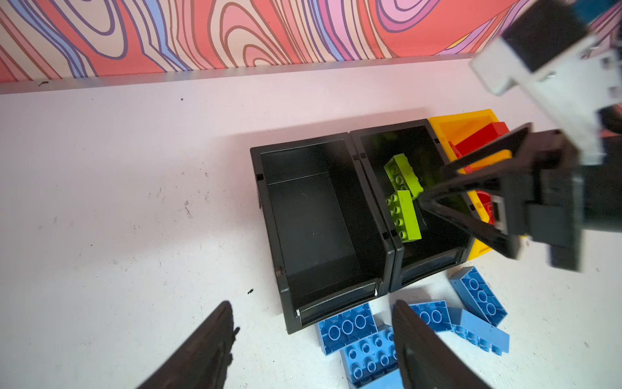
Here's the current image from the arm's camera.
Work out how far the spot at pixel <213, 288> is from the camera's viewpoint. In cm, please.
25.1 centimeters.
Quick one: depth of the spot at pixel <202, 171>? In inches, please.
Approximately 11.8 inches.
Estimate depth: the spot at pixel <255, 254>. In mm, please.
272 millimeters from the camera.
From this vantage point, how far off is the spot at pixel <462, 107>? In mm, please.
It's about 446 millimeters away.
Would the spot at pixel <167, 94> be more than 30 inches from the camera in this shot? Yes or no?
no
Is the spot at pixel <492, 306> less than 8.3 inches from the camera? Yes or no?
no
